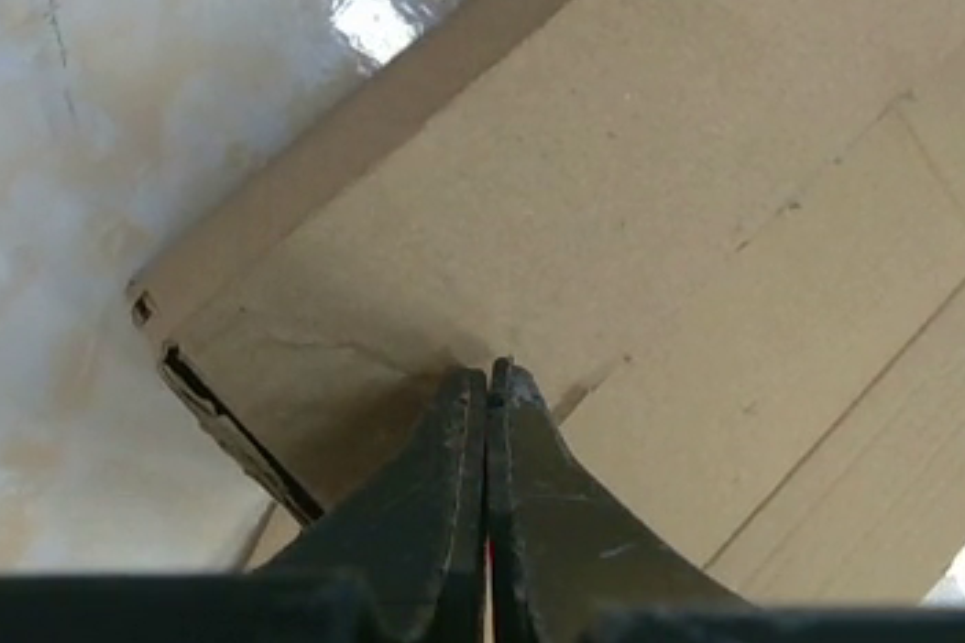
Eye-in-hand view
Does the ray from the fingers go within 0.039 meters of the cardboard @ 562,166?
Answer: yep
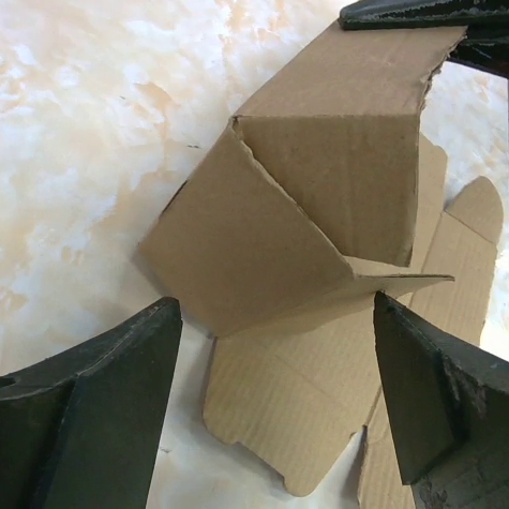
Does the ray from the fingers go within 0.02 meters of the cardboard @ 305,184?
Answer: nope
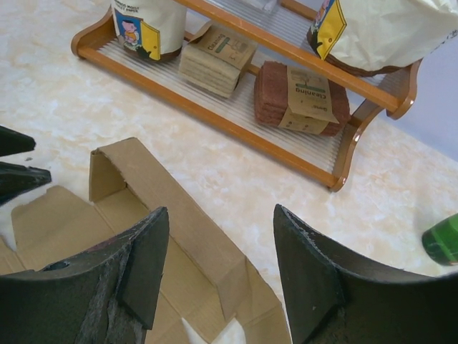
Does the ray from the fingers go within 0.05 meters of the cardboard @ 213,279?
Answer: nope
